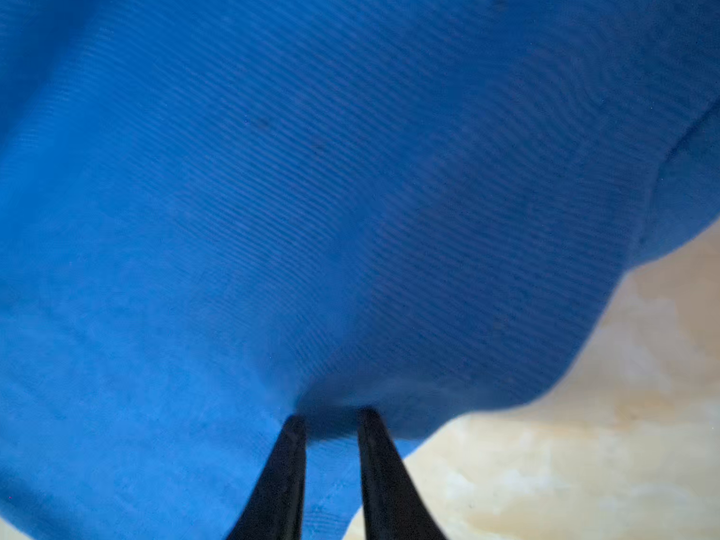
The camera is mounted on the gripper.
<question>Which has the larger depth value, the spot at pixel (x=84, y=468) or the spot at pixel (x=37, y=215)?
A. the spot at pixel (x=84, y=468)
B. the spot at pixel (x=37, y=215)</question>
<answer>A</answer>
<question>I'd like the distance from the camera to the spot at pixel (x=212, y=17).
A. 0.067 m
B. 0.136 m</question>
<answer>A</answer>
<question>Work out how far the spot at pixel (x=238, y=114) is from the camera's viewpoint.
A. 0.024 m
B. 0.074 m
C. 0.034 m
D. 0.050 m</question>
<answer>B</answer>
<question>Checking: how far is the spot at pixel (x=29, y=187) from my camera right now?
A. 0.138 m
B. 0.082 m
C. 0.048 m</question>
<answer>B</answer>
<question>What's the depth of the spot at pixel (x=373, y=175) in this frame?
A. 0.079 m
B. 0.355 m
C. 0.167 m
D. 0.037 m</question>
<answer>A</answer>
<question>What distance separates the spot at pixel (x=38, y=91) from the camera?
A. 0.105 m
B. 0.071 m</question>
<answer>B</answer>
